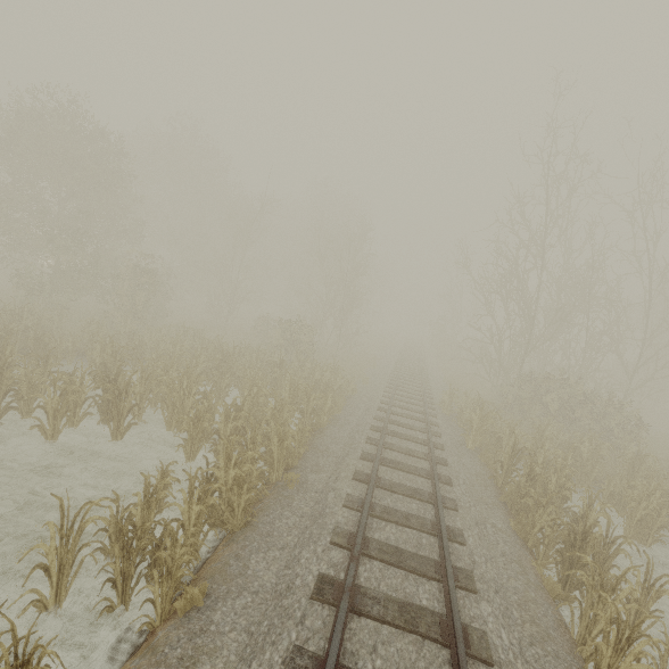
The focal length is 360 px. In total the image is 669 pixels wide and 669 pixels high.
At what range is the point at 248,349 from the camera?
1657cm

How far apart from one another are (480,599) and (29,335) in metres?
16.6

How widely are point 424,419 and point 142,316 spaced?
1562 cm

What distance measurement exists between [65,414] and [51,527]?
5213 millimetres

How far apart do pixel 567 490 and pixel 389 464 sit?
4608 millimetres

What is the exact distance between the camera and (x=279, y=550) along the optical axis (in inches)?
242

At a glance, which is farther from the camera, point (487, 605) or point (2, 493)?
point (2, 493)

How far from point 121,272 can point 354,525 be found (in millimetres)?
17886

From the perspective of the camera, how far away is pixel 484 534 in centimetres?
787

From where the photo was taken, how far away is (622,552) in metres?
7.25

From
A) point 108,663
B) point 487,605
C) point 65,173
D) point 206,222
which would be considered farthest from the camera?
point 206,222

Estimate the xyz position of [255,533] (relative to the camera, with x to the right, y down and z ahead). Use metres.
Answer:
(-1.40, 3.53, 6.48)

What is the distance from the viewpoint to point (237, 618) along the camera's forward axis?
4792mm

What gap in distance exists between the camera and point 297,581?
5.41 m

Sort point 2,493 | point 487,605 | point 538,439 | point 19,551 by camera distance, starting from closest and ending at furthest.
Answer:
point 487,605
point 19,551
point 2,493
point 538,439

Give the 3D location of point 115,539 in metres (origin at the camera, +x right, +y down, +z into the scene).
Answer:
(-3.55, 3.33, 5.96)

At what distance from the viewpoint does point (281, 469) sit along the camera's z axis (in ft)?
29.4

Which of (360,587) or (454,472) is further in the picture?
(454,472)

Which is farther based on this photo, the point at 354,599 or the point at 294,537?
the point at 294,537

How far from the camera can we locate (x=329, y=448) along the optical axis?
10.5 meters

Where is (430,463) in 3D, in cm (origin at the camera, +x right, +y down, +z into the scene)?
(276, 371, 1040)

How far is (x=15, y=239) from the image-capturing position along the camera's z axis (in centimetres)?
2152
